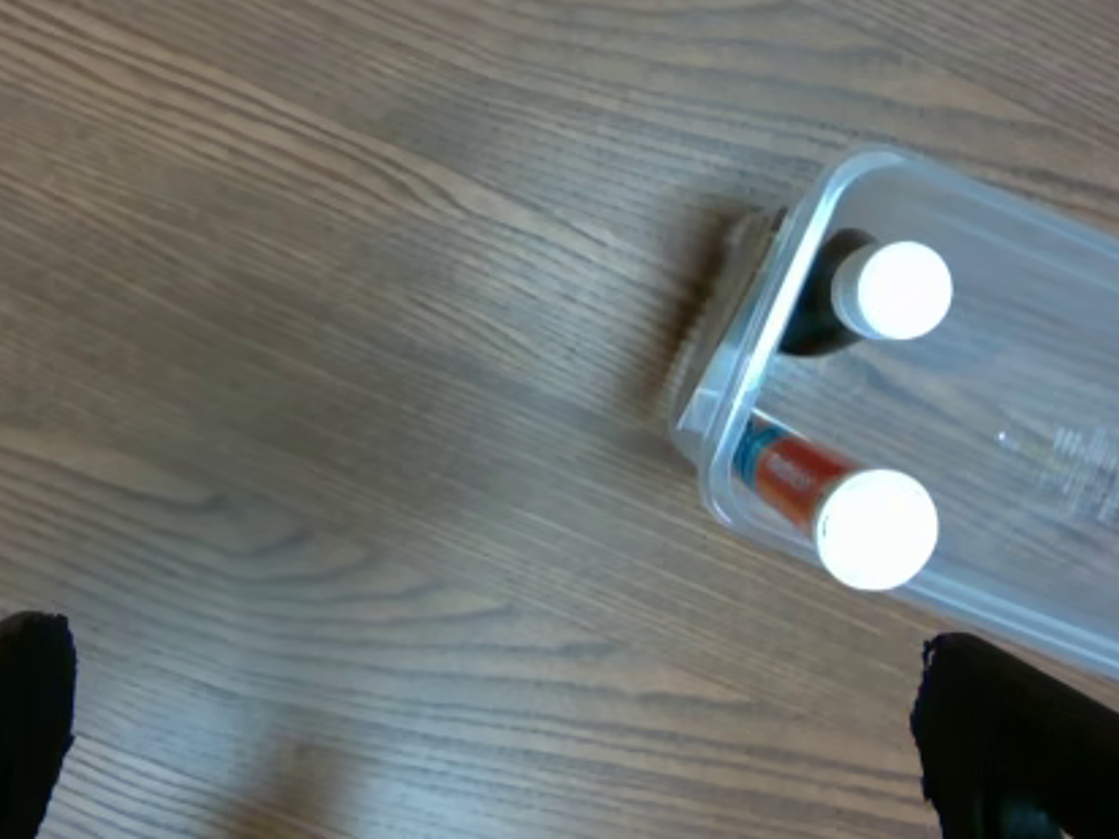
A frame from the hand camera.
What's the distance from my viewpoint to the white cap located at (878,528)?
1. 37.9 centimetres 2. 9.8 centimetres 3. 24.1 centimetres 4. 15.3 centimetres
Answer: 3. 24.1 centimetres
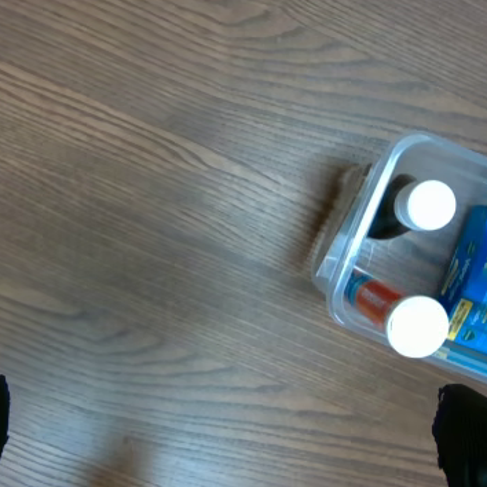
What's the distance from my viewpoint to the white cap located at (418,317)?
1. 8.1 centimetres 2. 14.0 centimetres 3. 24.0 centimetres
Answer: 3. 24.0 centimetres
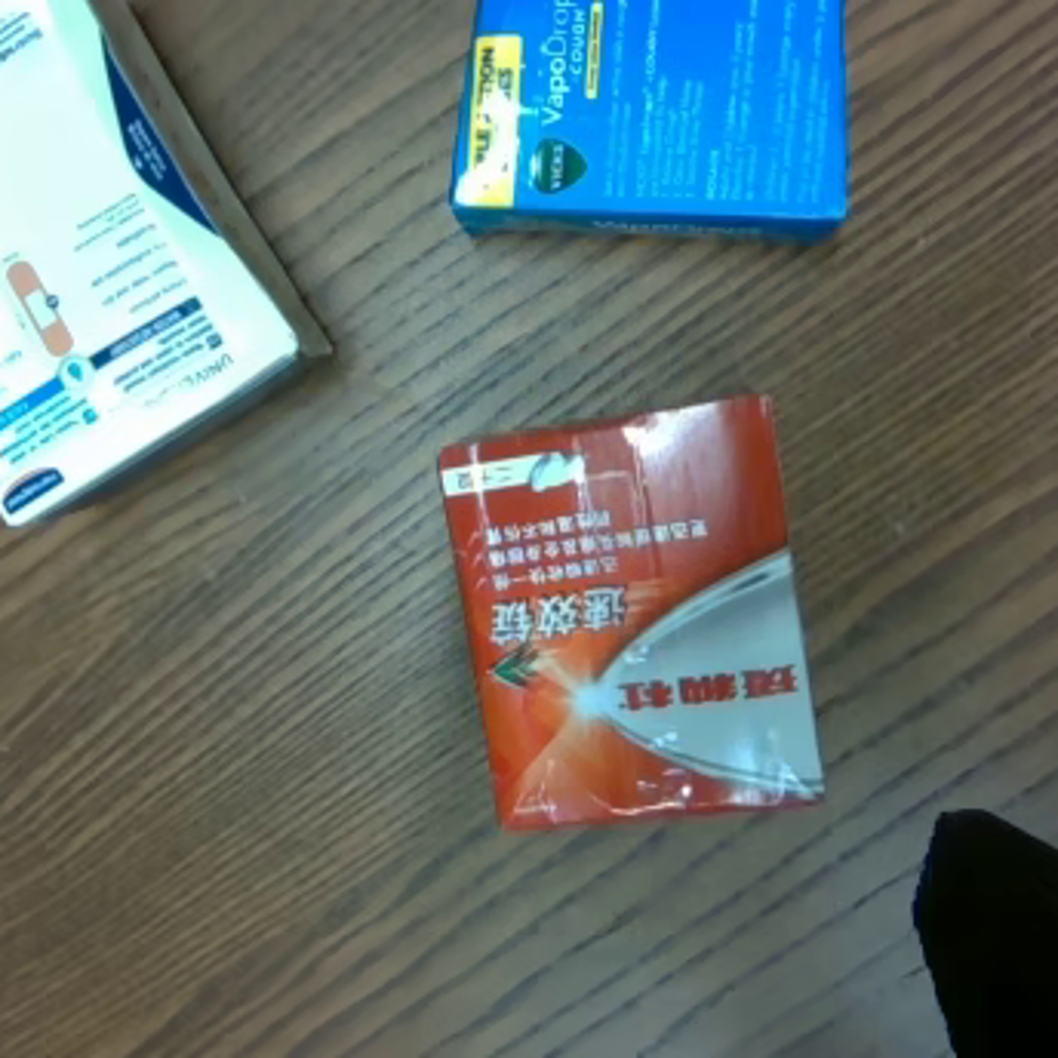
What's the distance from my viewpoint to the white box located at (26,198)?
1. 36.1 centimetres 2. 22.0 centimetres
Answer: 2. 22.0 centimetres
